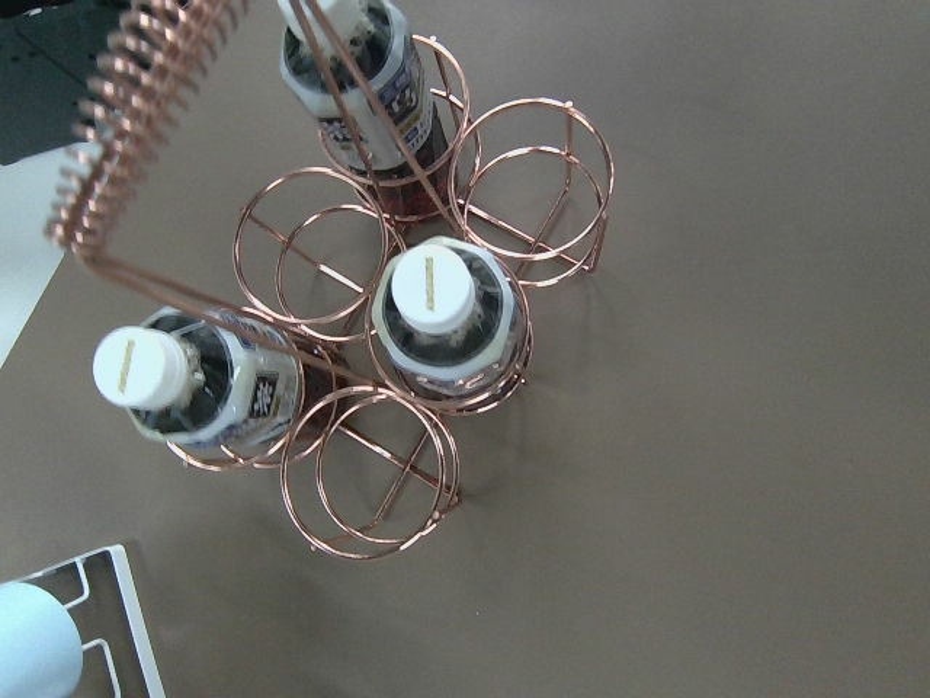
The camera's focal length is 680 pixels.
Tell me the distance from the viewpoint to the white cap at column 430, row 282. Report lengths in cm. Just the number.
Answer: 25.2
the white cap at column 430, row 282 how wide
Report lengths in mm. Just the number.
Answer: 30
